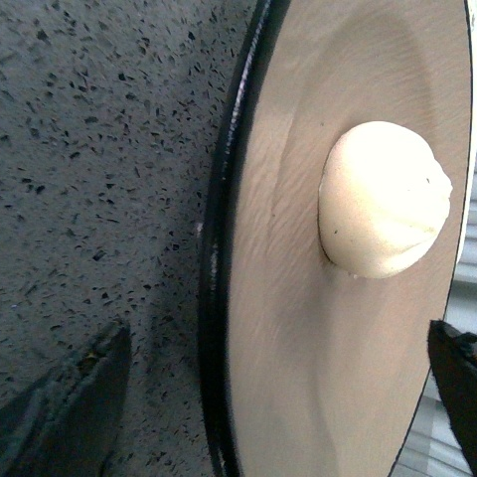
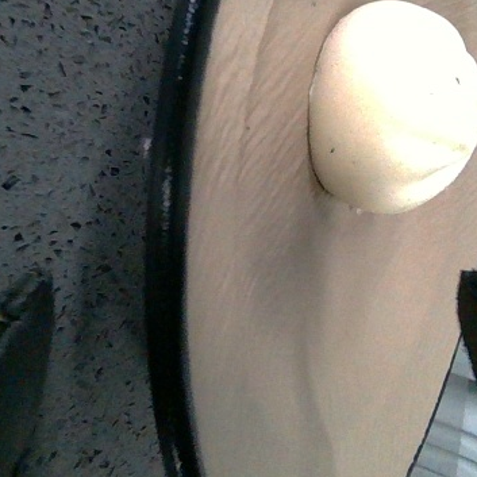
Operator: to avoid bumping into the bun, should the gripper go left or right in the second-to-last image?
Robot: left
